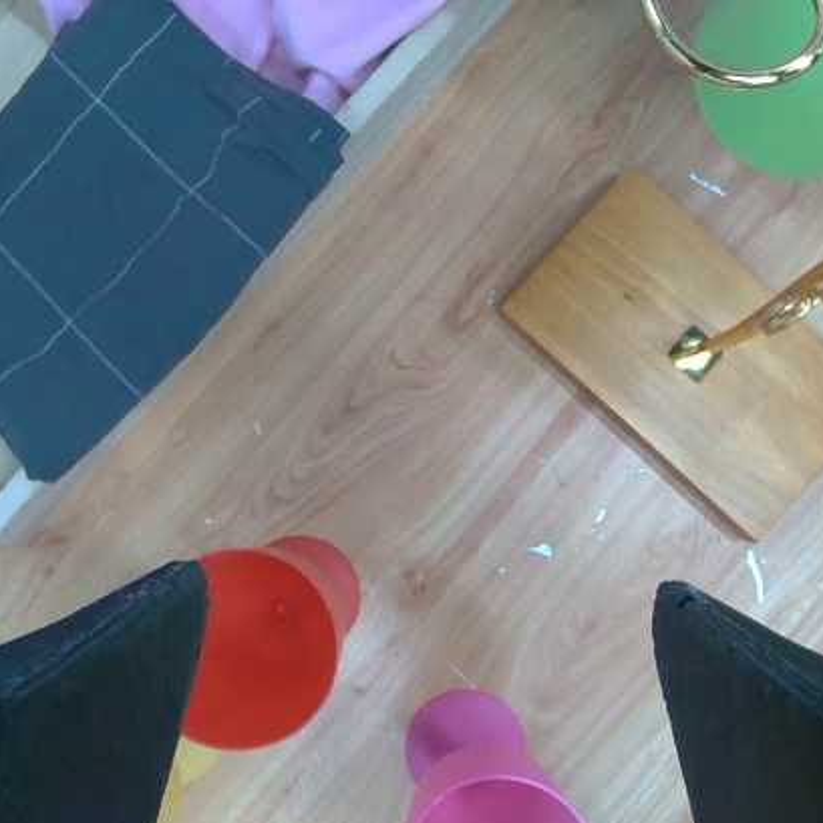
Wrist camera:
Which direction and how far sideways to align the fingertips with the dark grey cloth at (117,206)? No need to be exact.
left: 7 in
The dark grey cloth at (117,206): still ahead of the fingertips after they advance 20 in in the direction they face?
no
